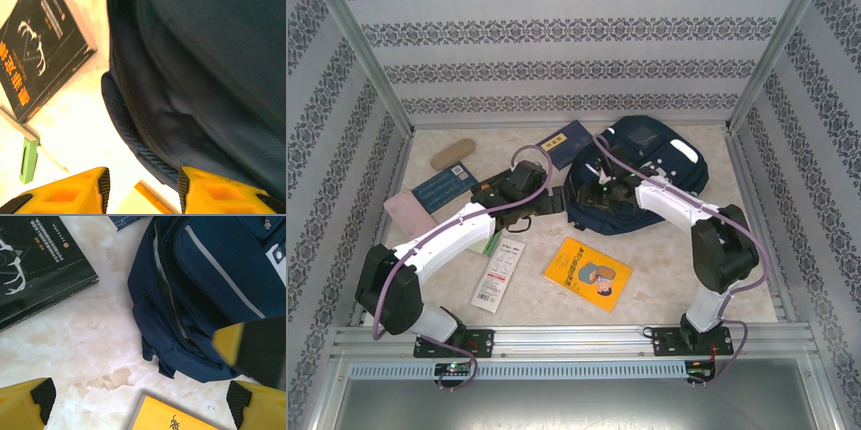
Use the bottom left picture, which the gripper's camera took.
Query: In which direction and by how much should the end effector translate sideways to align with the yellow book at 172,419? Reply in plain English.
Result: Roughly 4.3 cm right for the yellow book at 172,419.
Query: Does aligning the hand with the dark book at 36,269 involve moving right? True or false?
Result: False
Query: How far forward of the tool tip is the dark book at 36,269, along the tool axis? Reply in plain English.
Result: Approximately 15.2 cm.
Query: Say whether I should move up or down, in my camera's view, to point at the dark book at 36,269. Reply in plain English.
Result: Head up to aim at the dark book at 36,269.
